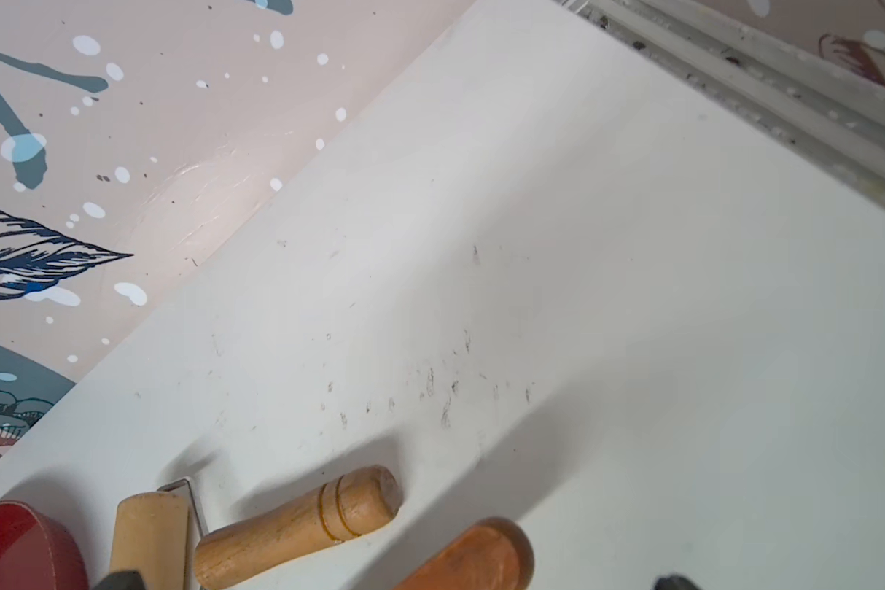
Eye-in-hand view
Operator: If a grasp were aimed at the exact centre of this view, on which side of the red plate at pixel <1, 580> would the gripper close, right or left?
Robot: right
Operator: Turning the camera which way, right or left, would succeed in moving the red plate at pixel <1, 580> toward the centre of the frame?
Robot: left
